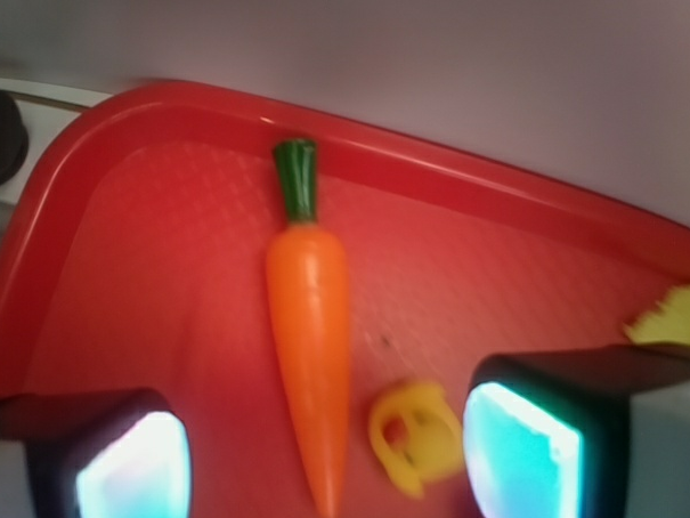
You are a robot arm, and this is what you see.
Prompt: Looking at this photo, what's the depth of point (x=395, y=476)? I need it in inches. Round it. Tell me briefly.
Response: It's roughly 5 inches from the lens.

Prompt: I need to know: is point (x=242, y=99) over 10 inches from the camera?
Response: Nope

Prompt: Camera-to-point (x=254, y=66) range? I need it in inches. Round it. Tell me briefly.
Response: Roughly 5 inches.

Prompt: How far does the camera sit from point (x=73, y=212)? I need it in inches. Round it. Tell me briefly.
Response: Estimated at 5 inches.

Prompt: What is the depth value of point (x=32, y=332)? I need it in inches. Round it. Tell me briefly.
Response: Maybe 5 inches.

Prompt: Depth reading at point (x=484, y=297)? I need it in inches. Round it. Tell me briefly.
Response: About 6 inches from the camera.

